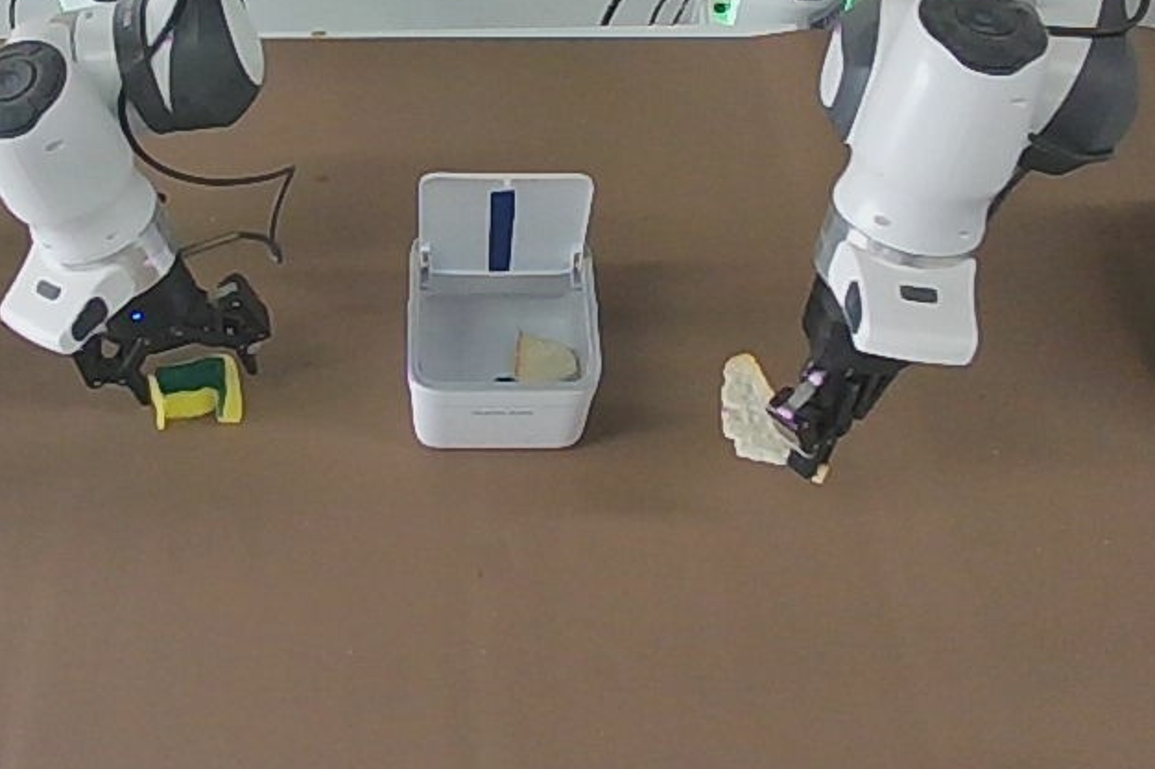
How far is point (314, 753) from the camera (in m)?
0.81
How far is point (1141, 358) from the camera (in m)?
1.02
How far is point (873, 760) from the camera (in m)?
0.82
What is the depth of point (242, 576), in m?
0.89
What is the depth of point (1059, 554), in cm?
90.9
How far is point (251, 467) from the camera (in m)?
0.94
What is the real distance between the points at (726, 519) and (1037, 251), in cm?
43.1
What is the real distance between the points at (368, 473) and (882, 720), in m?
0.43
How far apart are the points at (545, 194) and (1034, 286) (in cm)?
51.0
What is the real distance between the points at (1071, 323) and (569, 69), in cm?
54.8
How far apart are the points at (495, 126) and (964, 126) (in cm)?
62.5
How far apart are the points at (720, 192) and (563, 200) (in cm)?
30.8
